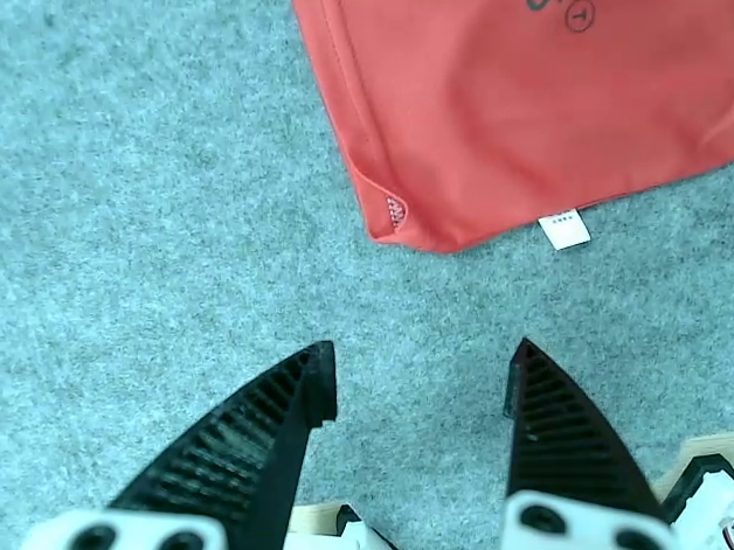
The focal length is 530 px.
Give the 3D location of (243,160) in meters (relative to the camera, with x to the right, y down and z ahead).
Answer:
(-0.049, -0.046, 0.211)

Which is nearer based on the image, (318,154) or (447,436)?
(318,154)

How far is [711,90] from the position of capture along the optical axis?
20.6 cm

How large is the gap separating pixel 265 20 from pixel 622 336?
0.197 metres

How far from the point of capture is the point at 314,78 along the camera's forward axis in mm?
203

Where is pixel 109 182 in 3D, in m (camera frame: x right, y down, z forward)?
(-0.104, -0.037, 0.212)

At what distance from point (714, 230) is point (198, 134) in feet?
0.706

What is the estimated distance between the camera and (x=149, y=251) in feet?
0.723

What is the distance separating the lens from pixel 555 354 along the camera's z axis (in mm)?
239

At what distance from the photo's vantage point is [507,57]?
20.0 centimetres

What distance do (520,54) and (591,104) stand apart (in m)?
0.034

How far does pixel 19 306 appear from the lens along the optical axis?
0.225 m

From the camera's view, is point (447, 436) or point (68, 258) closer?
point (68, 258)

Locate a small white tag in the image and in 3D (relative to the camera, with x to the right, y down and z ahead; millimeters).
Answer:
(562,231), at (80, -18, 221)

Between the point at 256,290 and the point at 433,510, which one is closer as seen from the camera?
the point at 256,290

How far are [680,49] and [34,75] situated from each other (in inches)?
9.62

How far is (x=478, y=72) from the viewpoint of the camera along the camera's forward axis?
0.659ft

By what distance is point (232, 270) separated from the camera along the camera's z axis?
22.4 cm
